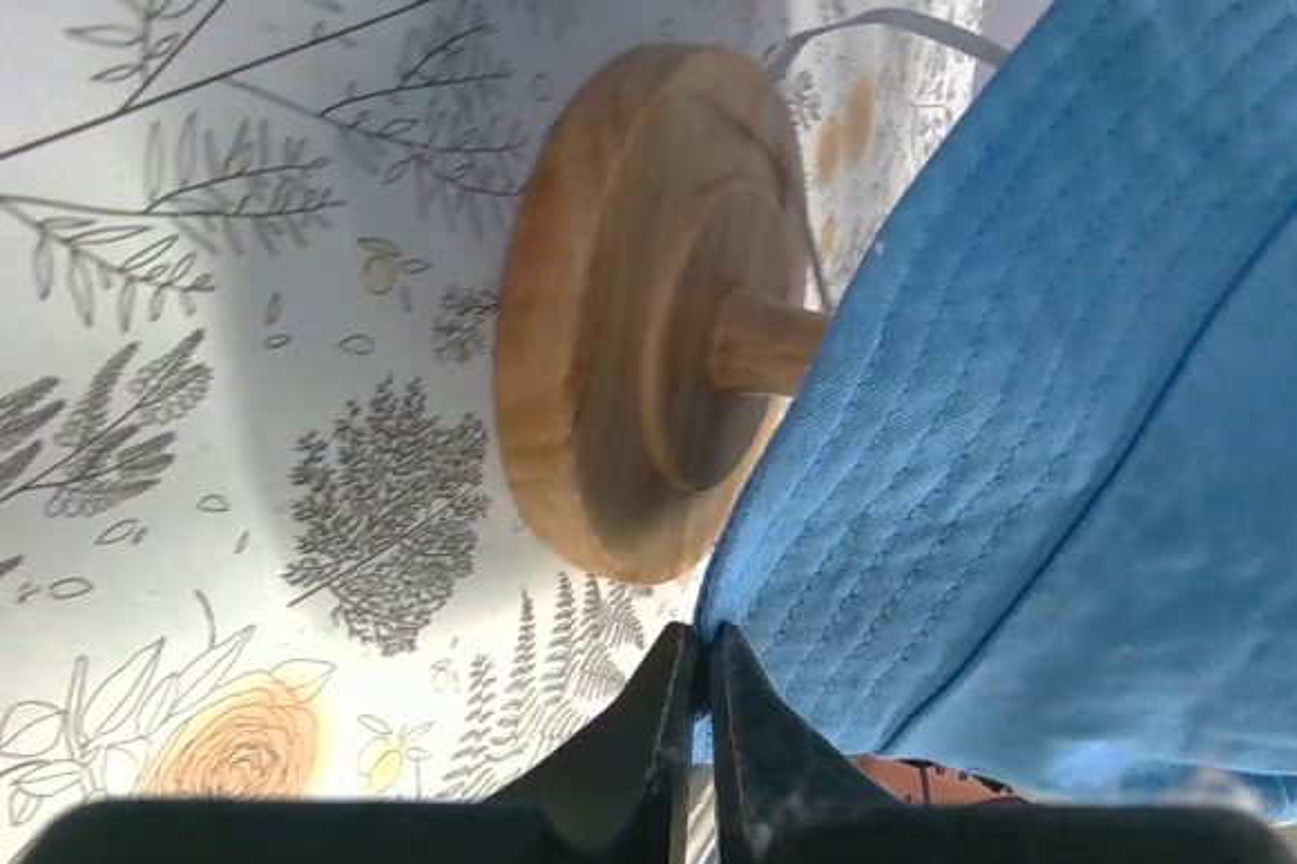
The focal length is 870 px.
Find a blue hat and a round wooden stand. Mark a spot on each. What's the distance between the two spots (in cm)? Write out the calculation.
Blue hat: pixel (1079, 530), depth ≈ 19.9 cm
Round wooden stand: pixel (657, 340), depth ≈ 22.0 cm
Offset across the image ≈ 10.9 cm
Depth offset = 22.0 - 19.9 = 2.1 cm
Distance = √(offset across the image² + depth offset²) = √(10.9² + 2.1²) = 11.1 cm
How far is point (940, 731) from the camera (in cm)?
21.0
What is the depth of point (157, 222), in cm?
12.6
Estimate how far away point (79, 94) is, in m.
0.113
